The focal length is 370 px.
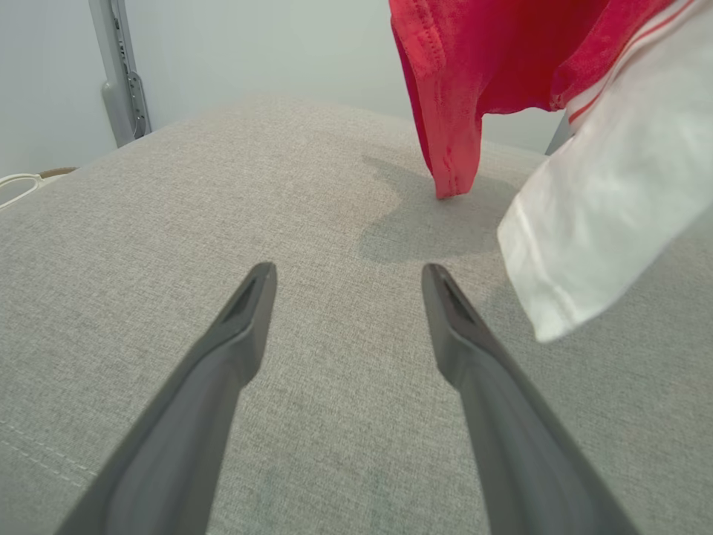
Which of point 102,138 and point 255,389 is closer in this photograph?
point 255,389

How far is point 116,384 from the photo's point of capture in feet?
0.58

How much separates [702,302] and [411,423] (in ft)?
0.78

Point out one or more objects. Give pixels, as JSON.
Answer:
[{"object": "white sleeve", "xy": [620, 186]}, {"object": "red hem", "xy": [456, 140]}]

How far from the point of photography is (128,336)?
0.624 ft

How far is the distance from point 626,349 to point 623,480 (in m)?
0.08

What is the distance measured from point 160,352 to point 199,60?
840 mm

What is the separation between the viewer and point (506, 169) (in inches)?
14.79

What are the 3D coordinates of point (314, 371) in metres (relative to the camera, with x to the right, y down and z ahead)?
(-0.022, 0.054, 0.191)

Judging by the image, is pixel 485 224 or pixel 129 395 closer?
pixel 129 395

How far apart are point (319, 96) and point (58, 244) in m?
0.66

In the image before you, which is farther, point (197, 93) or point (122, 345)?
point (197, 93)

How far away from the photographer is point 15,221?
0.24 m

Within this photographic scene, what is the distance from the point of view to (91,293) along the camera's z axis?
20.4cm

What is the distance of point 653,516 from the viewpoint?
0.17m

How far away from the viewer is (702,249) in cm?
31.3

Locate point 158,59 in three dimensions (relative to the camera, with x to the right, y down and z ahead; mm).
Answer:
(-472, -500, 812)

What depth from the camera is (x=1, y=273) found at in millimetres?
208
